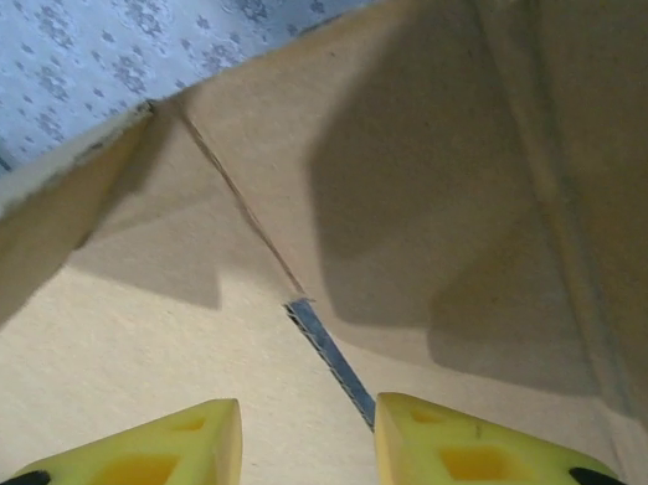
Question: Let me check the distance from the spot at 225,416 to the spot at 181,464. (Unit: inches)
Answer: approximately 0.6 inches

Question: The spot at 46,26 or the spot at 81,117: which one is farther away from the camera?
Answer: the spot at 81,117

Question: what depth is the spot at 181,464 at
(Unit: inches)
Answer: approximately 2.6 inches

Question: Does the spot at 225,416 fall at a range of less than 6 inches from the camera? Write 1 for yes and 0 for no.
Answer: 1

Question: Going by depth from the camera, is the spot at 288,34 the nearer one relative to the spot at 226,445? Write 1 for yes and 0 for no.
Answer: 0

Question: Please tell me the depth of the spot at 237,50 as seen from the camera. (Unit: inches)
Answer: approximately 18.7 inches

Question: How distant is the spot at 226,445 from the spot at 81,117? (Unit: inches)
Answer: approximately 24.8 inches

